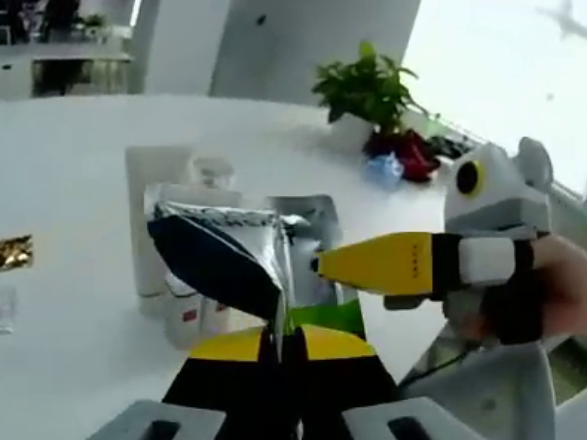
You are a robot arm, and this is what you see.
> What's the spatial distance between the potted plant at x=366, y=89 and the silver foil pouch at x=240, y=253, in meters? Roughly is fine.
0.98m
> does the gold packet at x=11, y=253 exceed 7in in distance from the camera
yep
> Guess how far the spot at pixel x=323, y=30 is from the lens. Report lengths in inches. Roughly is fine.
97in
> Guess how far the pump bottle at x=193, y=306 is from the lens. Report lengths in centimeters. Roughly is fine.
26cm
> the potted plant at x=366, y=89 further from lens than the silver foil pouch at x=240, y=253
yep
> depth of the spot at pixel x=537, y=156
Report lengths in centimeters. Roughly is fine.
17cm
